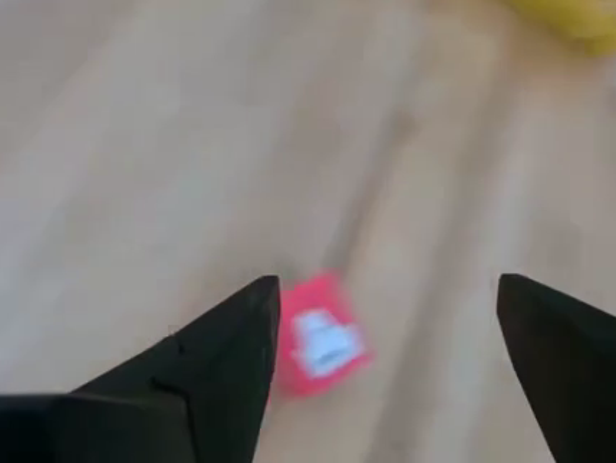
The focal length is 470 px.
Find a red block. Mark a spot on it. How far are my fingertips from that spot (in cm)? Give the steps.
Where the fingertips would meet: at (387, 290), depth ≈ 11.0 cm
Red block: at (318, 348), depth ≈ 17.1 cm
Forward = object depth - fingertip depth = 17.1 - 11.0 = 6.1 cm
Right of the fingertips ≈ -2.0 cm
Down from the fingertips ≈ 3.2 cm
Total distance = √(forward² + right² + down²) = √(6.1² + (-2.0)² + 3.2²) = 7.2 cm
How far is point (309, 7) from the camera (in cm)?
26.4
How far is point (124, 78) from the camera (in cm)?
21.3
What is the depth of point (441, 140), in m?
0.268
